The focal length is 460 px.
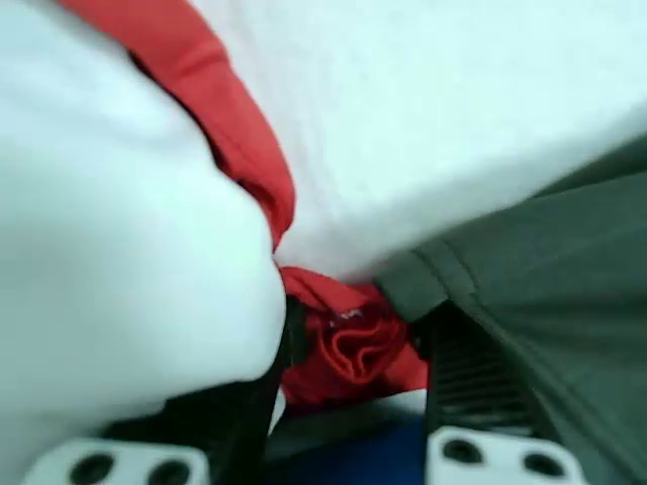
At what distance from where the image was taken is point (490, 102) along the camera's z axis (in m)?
0.120

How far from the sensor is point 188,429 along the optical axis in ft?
0.271

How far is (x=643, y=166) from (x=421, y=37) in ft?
0.235

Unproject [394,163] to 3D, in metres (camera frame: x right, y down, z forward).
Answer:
(0.020, -0.022, 0.127)

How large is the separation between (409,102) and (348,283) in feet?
0.186

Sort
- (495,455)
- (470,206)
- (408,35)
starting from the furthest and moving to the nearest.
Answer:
(470,206) → (408,35) → (495,455)

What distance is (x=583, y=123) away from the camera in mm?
123

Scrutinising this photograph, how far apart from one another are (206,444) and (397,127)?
0.289 ft

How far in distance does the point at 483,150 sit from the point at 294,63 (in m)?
0.056

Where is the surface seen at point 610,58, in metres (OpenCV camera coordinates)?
(0.072, -0.046, 0.115)

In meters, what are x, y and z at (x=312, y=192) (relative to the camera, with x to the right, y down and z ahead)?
(-0.003, -0.014, 0.129)

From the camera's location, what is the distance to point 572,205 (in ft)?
0.401

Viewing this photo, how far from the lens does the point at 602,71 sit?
116 millimetres

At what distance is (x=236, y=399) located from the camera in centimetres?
9.2

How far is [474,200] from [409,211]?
0.019 m

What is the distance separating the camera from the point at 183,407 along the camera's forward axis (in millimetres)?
88

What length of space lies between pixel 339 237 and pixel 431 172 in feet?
0.106

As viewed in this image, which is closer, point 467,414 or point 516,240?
point 467,414

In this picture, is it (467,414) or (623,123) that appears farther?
(623,123)

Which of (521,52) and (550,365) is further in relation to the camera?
(550,365)

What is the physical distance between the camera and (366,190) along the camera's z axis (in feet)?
0.426

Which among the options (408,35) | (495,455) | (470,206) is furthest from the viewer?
(470,206)

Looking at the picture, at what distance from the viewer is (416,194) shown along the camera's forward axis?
131 mm
